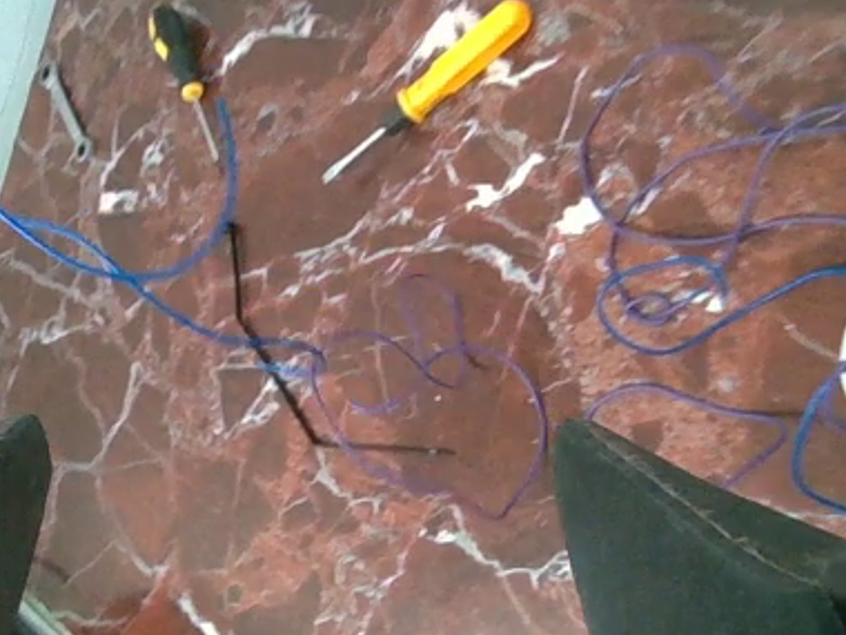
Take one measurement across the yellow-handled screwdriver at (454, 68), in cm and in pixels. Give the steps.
Actual span ≈ 13.5 cm
Endpoints: (327, 182), (527, 4)
Span in pixels = √((527 - 327)² + (182 - 4)²) = 268 px
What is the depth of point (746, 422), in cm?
30.7
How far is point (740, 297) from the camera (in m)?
0.317
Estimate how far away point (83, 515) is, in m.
0.591
